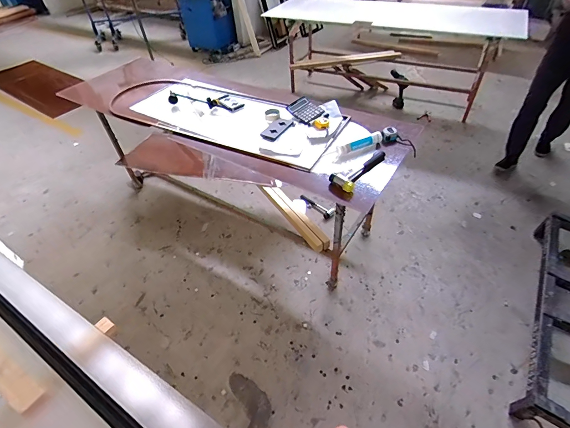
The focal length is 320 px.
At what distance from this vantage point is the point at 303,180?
1.325 metres

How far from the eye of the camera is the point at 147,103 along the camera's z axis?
1.914m

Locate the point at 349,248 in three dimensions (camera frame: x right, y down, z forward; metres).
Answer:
(0.417, 0.222, 2.052)

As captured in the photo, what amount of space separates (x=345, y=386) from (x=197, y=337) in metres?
0.798

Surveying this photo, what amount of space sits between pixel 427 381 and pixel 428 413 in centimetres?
13.4

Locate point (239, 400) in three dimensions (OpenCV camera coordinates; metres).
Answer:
(-0.208, 0.854, 1.447)

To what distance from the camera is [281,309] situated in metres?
1.762

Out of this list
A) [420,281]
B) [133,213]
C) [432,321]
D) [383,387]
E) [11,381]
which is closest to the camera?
[11,381]

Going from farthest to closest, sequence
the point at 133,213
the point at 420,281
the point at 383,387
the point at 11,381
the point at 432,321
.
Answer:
1. the point at 133,213
2. the point at 420,281
3. the point at 432,321
4. the point at 383,387
5. the point at 11,381

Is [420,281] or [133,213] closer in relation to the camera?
[420,281]

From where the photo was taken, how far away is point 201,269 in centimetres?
202.2

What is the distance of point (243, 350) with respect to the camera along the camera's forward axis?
163.1cm

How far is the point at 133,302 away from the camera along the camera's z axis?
1885 mm

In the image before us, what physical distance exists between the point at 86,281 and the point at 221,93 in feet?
4.869

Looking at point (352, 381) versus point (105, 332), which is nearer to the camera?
point (105, 332)

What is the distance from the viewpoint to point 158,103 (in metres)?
1.892

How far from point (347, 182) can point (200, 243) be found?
1296 mm

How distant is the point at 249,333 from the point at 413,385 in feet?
2.733

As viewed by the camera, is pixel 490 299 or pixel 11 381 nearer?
pixel 11 381

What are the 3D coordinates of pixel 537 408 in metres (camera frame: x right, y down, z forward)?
(0.976, 0.753, 1.221)

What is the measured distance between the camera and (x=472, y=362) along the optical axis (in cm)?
149.9

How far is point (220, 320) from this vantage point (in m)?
1.758

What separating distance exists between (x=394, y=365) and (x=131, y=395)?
1218 millimetres
